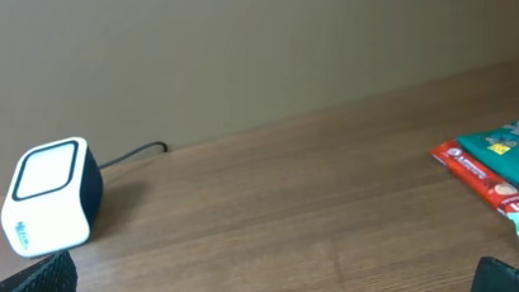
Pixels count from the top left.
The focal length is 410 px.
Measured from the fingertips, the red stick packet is 14 inches away.
